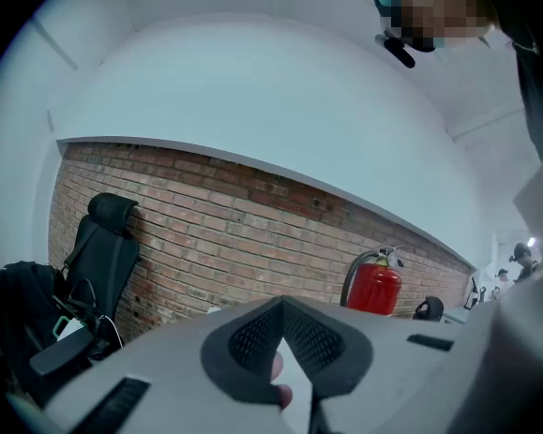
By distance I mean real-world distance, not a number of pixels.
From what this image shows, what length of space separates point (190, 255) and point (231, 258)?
7.76 inches

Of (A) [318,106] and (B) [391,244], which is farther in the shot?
(B) [391,244]

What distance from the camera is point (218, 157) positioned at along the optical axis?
597mm

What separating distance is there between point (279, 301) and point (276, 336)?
0.095 ft

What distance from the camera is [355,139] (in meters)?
0.580

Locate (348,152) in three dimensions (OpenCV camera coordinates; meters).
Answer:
(0.347, -0.303, 0.571)

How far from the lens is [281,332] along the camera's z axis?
3.65 inches

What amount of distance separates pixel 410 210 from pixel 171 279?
1.333 meters

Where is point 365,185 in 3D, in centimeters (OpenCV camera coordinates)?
(42.9, -15.3, 57.1)

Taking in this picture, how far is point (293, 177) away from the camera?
2.013ft

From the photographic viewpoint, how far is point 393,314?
2.268ft

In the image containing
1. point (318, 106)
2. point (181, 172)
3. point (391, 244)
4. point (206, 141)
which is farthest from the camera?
point (391, 244)

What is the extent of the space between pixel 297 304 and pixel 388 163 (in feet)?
2.821

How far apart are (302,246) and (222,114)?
700 mm

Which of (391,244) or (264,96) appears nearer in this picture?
(264,96)

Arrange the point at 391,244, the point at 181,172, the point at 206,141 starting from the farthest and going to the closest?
the point at 391,244 → the point at 181,172 → the point at 206,141

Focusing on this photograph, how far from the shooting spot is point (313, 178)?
55.7 cm

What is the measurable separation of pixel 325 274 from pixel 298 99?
88.0 centimetres

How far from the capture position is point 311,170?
0.550 m

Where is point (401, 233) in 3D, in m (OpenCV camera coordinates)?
(0.890, 0.103, 0.746)

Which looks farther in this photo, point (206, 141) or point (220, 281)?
point (220, 281)

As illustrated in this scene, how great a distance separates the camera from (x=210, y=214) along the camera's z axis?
0.641 metres

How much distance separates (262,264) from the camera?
0.643m
